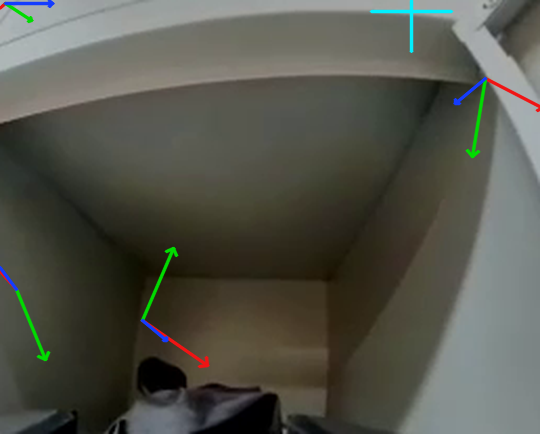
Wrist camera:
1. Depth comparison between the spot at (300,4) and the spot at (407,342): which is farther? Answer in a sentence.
That's the spot at (407,342).
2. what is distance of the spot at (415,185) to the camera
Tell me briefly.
214 millimeters or so.
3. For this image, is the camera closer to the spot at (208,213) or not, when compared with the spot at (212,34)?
No.
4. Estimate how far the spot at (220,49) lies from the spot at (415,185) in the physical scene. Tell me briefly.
About 152 millimeters.
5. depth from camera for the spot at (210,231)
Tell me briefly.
About 314 millimeters.
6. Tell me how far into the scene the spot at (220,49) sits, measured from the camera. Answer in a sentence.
The spot at (220,49) sits about 124 millimeters away.
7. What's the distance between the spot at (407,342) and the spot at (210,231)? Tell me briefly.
Best guess: 199 millimeters.
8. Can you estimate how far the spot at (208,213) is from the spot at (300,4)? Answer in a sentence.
They're about 191 millimeters apart.
